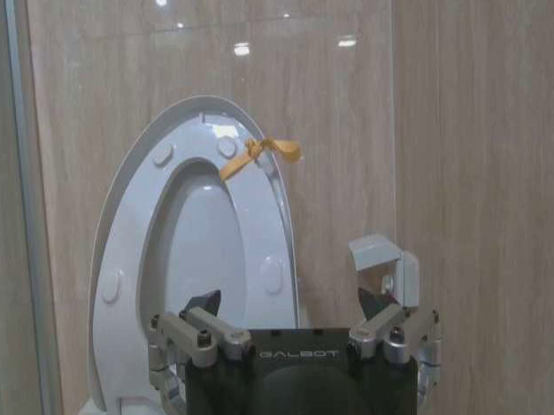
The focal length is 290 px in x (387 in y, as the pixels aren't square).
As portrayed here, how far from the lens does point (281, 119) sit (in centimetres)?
82.2

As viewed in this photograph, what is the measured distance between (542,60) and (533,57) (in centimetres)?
1.7

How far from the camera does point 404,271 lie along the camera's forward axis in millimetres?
680

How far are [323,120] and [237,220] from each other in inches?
15.22

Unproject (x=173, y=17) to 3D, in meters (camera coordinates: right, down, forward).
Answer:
(-0.301, -0.413, 0.833)

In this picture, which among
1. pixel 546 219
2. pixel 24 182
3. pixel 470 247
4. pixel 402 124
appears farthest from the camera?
pixel 24 182

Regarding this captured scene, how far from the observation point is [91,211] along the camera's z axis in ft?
2.87

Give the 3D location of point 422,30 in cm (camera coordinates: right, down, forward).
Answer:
(32.6, -29.7, 63.9)

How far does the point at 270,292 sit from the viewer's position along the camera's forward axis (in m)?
0.48

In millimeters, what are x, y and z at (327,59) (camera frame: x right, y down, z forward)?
(144, -314, 812)

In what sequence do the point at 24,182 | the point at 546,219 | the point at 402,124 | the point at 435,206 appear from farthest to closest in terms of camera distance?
the point at 24,182, the point at 402,124, the point at 435,206, the point at 546,219

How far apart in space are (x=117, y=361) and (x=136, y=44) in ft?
2.19

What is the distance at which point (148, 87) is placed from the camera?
84.5cm

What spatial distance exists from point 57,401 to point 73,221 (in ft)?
1.42

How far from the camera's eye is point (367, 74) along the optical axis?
0.81m

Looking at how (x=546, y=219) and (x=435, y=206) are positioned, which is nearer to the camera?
(x=546, y=219)

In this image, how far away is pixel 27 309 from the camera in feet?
2.81

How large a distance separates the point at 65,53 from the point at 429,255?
1.08 meters

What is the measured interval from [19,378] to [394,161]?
3.876 feet

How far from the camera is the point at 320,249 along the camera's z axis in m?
0.83

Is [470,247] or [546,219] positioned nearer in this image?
[546,219]

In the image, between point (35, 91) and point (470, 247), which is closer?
point (470, 247)

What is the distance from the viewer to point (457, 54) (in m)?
0.51
